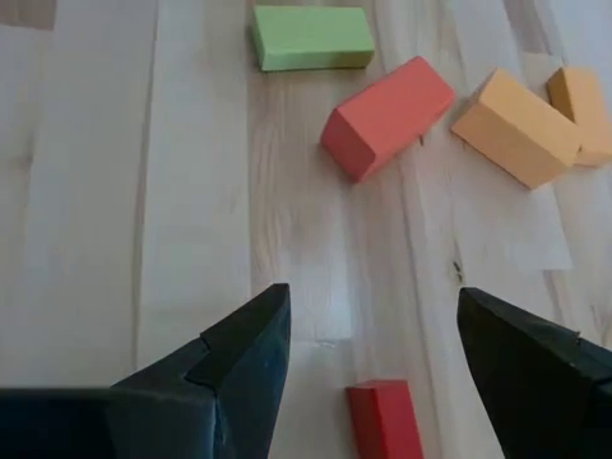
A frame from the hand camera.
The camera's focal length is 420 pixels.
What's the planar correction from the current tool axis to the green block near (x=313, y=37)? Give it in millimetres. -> Left: 25 mm; up: 75 mm.
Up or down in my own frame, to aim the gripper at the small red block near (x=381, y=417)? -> Down.
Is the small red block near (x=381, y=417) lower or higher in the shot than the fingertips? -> Lower.
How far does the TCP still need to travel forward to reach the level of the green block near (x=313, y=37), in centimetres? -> Roughly 13.6 cm.
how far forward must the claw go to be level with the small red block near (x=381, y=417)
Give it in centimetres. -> Roughly 1.9 cm.
